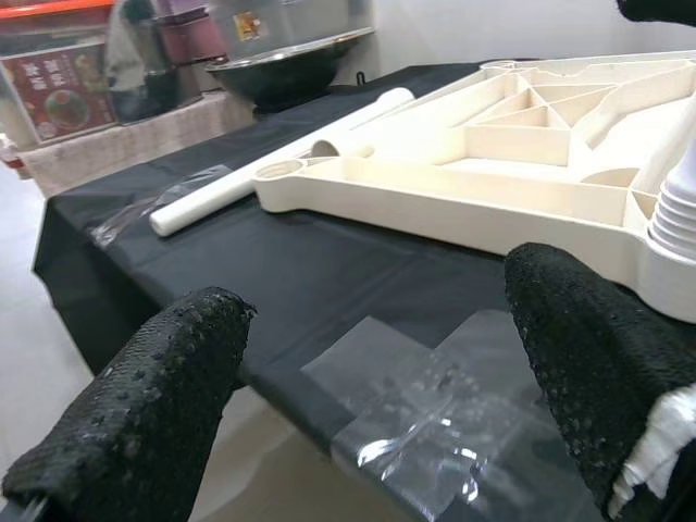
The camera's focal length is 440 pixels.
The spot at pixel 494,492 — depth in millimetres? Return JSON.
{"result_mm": 165}
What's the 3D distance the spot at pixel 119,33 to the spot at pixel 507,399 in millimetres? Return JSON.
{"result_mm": 1189}
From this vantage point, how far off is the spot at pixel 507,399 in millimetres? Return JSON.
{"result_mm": 200}
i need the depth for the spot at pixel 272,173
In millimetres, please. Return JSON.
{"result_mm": 451}
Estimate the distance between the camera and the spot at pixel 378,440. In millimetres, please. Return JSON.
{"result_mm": 196}
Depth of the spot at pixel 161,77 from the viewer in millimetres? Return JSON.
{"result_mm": 1127}
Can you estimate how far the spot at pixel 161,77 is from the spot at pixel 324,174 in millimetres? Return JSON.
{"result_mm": 917}
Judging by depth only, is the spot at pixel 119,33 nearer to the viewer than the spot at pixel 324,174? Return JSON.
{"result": false}
